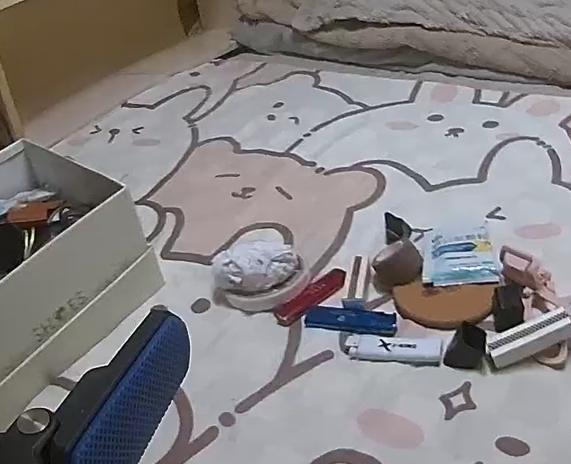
From the camera, how far is the round cork coaster @ [445, 303]? Answer in a sentence.
The round cork coaster @ [445, 303] sits about 39.9 cm away.
Report the depth difference of the red lighter @ [309, 297] with respect to the white lighter @ [393, 349]. Tell me briefly.
Around 8.1 cm deeper.
which one closer to camera, the brown tape roll @ [399, 263] or the surface at [286, 12]? Tell me briefly.
Closer: the brown tape roll @ [399, 263]
Is the gap between the camera and the blue bar @ [351, 321] smaller than 70 cm?
Yes
So is the crumpled white wad @ [257, 263] further from the camera than 20 cm, would you say?
Yes
Estimate the distance that separates the white lighter @ [393, 349] and the round cork coaster @ [445, 303]. Tell me briefly.
Roughly 6.5 cm in a straight line.
Estimate how far from the lens the blue-and-white packet @ [461, 255] is. Tell me briefly.
Around 43.1 cm.
Find which of the pink clip @ [525, 267] and the surface at [531, 428] lies farther from the camera. Tell me briefly.
Farther: the pink clip @ [525, 267]
